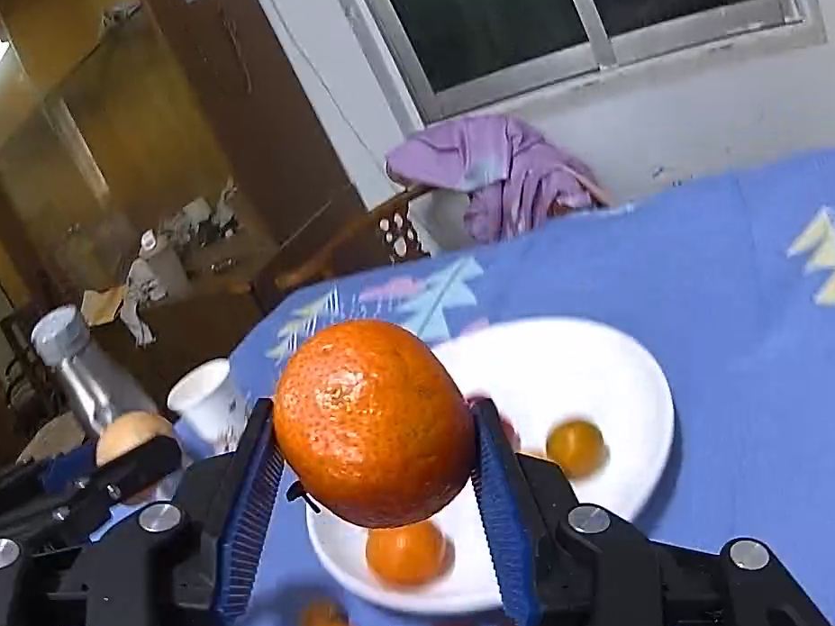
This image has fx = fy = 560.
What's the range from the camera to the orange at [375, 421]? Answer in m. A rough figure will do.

0.10

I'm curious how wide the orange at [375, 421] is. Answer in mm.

38

